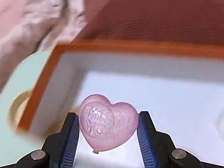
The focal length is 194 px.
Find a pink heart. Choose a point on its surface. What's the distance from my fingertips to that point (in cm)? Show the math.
Where the fingertips would meet: at (108, 121), depth ≈ 12.9 cm
Pink heart: at (108, 123), depth ≈ 11.1 cm
Ahead = object depth − fingertip depth = 11.1 − 12.9 = -1.8 cm
Right of the fingertips ≈ 0.0 cm
Down from the fingertips ≈ -0.4 cm
Straight-line distance = √(ahead² + right² + down²) = √((-1.8)² + 0.0² + (-0.4)²) = 1.8 cm
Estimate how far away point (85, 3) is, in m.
0.406
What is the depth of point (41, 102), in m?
0.224
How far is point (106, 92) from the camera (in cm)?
25.5
